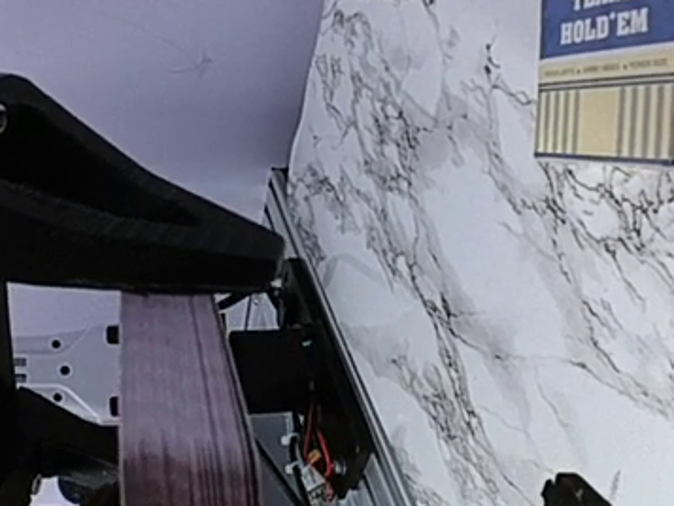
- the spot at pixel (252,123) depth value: 0.587 m
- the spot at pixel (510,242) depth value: 0.259 m
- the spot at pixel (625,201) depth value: 0.197 m
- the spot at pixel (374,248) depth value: 0.392 m
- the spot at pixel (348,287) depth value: 0.430 m
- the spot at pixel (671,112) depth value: 0.153 m
